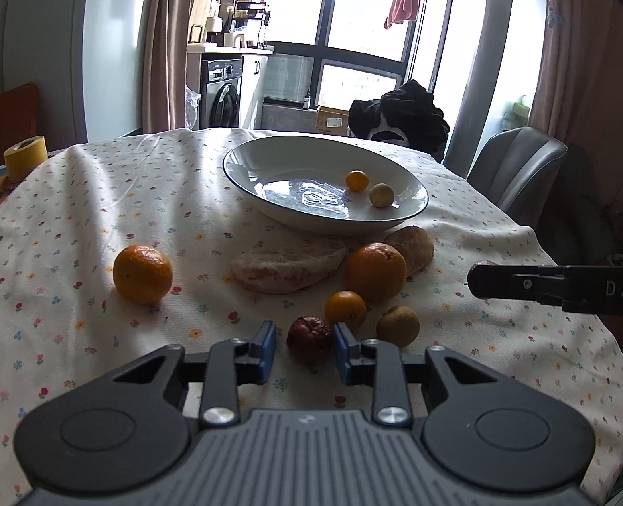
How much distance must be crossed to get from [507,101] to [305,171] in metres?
1.286

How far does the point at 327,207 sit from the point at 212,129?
11.29 inches

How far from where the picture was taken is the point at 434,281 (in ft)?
0.772

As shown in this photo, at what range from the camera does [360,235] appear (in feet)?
0.782

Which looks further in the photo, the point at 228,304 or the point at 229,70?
the point at 229,70

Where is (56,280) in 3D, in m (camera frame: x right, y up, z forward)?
(-0.191, -0.020, 0.160)

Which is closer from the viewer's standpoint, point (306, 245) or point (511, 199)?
point (306, 245)

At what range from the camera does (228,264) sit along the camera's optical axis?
0.675ft

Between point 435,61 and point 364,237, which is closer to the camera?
point 364,237

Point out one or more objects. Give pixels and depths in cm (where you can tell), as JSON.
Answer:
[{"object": "brownish fruit", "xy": [397, 325], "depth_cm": 16.5}, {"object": "white bowl", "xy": [269, 199]}, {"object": "wrinkled dark red fruit", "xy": [309, 341], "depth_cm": 15.2}, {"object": "grey chair", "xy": [516, 167], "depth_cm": 92.9}, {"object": "pale yellow fruit", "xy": [381, 195], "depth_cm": 29.7}, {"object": "yellow tape roll", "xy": [24, 157]}]

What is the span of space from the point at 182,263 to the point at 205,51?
1525mm

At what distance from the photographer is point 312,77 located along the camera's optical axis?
2464mm

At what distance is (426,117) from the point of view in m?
1.088

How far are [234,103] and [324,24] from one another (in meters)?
1.270

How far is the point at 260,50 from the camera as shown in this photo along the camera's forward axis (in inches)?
78.98

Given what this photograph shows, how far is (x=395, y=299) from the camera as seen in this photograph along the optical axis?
210 millimetres

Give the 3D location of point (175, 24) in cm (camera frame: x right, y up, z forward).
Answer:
(-54.1, 92.6, 83.4)

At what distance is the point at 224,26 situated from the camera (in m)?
2.064
